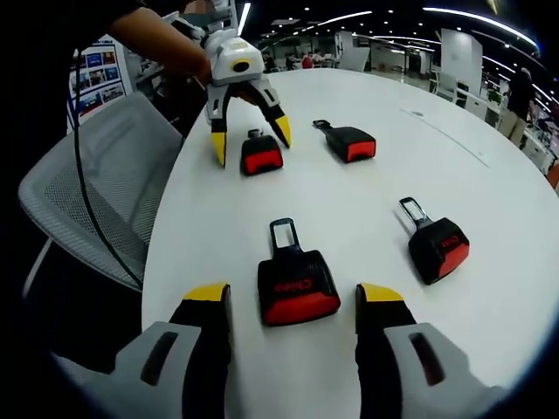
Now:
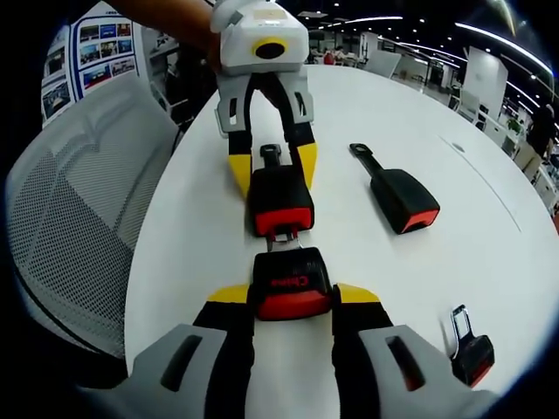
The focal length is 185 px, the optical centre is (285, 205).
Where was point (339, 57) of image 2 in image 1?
[317, 60]
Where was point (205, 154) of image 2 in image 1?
[207, 145]
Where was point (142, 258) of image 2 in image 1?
[165, 208]
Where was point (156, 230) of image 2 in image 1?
[176, 190]
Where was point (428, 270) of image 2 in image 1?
[375, 182]
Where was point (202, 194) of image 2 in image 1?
[208, 165]
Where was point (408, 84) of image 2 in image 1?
[387, 76]
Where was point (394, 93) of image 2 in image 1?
[363, 84]
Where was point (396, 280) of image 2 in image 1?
[347, 187]
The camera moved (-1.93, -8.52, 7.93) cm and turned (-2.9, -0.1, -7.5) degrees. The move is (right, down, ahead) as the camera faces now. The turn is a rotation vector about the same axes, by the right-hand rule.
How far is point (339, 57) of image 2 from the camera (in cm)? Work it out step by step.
Match in image 1: (317, 60)
Lens distortion: too large to triangulate
Depth ≈ 382.8 cm
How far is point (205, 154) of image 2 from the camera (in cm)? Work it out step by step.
Match in image 1: (207, 145)
Lens distortion: too large to triangulate
Depth ≈ 26.8 cm
